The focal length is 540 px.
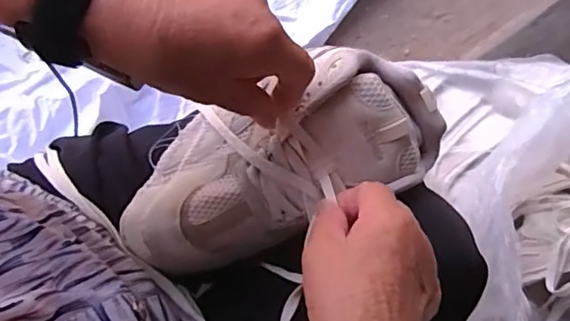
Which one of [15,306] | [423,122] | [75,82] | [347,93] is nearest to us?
[15,306]

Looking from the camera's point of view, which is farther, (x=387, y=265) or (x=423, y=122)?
(x=423, y=122)

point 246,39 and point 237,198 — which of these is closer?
point 246,39

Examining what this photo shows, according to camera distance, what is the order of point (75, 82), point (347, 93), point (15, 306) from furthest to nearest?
point (75, 82)
point (347, 93)
point (15, 306)

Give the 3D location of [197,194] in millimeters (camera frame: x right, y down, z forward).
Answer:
(-60, 23, 369)

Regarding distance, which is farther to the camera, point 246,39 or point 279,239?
point 279,239

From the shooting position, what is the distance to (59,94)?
31.24 inches

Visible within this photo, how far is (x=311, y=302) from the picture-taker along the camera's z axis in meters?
0.282

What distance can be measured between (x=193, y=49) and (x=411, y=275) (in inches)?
6.47

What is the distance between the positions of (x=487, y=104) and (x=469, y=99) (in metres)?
0.023

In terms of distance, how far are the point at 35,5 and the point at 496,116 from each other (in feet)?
1.872

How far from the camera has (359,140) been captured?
36.1 centimetres

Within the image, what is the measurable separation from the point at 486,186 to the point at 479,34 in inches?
17.84

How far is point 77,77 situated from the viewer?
2.581 ft

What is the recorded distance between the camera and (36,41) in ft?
0.892

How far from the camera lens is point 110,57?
0.274 m

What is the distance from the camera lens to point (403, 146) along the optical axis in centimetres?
36.2

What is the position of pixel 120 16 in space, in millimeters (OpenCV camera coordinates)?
(-81, -71, 263)

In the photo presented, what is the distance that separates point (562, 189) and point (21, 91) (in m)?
0.762

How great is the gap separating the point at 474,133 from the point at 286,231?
365 millimetres

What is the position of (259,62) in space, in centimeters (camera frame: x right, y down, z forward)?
(-1.4, -5.4, 29.4)

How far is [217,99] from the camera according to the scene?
31.6cm

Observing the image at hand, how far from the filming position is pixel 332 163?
366 mm
